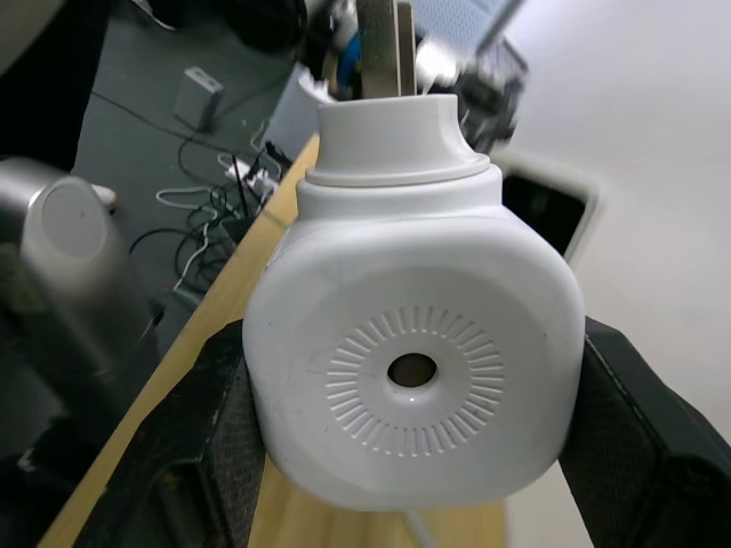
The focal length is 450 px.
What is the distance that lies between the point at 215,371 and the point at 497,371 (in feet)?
0.15

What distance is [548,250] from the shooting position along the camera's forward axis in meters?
0.07

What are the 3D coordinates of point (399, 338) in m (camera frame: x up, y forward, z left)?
(-0.011, 0.075, -0.006)

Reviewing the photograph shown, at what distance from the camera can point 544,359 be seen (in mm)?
72

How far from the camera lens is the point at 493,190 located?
7.3 cm

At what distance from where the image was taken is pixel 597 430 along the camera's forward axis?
7.0 cm

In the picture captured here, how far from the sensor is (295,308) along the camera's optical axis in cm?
7.0

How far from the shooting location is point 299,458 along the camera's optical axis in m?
0.08

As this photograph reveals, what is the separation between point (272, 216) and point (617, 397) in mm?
428

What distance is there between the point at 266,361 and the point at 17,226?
320mm

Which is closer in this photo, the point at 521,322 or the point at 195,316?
the point at 521,322

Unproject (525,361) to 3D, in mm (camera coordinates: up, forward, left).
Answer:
(-15, 73, -26)

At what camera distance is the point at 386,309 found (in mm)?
72

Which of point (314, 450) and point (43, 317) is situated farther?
point (43, 317)

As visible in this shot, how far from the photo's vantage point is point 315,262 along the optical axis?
0.224 ft

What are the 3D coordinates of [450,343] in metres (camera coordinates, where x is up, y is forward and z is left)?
(-0.012, 0.075, -0.014)

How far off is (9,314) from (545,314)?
0.41 meters

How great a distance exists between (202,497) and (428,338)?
41mm

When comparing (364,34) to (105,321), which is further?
(105,321)

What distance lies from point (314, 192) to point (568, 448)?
65mm

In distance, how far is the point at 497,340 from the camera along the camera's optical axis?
73mm
